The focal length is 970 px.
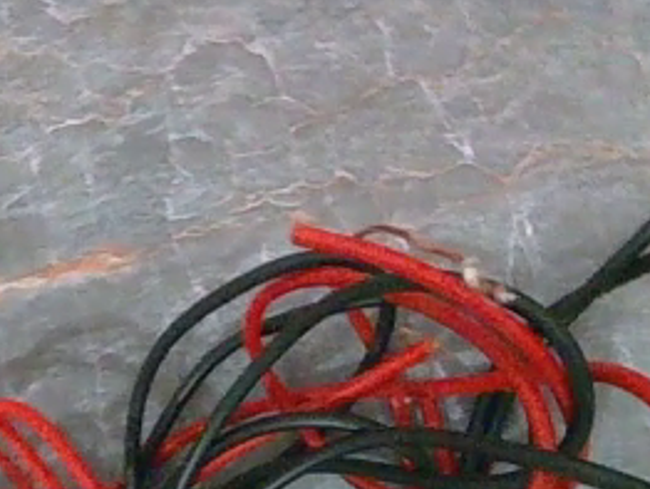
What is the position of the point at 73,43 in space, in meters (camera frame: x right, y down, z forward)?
(-0.057, -0.046, 0.215)

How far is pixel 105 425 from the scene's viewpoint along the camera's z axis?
20.8 centimetres

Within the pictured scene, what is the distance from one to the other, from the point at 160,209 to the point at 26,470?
64mm

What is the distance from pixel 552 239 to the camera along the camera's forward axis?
0.632ft

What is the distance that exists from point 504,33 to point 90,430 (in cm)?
12.0

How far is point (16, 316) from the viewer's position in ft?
0.700

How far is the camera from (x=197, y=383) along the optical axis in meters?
0.201

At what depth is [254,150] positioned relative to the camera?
20.5 centimetres

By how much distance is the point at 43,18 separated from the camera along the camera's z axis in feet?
0.710

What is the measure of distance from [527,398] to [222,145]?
84 millimetres

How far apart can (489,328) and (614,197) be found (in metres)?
0.045

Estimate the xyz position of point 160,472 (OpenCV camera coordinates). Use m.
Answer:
(-0.035, 0.047, 0.202)

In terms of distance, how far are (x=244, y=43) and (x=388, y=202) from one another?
0.047 m

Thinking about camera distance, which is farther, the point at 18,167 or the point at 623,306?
the point at 18,167

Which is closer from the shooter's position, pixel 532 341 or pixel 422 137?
pixel 532 341

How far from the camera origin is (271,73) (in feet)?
0.673

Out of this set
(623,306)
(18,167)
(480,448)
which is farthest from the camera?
(18,167)

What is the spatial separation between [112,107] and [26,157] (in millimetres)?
24

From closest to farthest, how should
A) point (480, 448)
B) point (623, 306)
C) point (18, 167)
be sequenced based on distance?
point (480, 448) → point (623, 306) → point (18, 167)

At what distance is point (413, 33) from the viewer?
200 mm

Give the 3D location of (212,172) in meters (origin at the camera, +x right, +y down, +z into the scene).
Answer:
(-0.024, -0.016, 0.207)

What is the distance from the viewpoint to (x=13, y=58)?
0.712ft

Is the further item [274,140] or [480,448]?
[274,140]
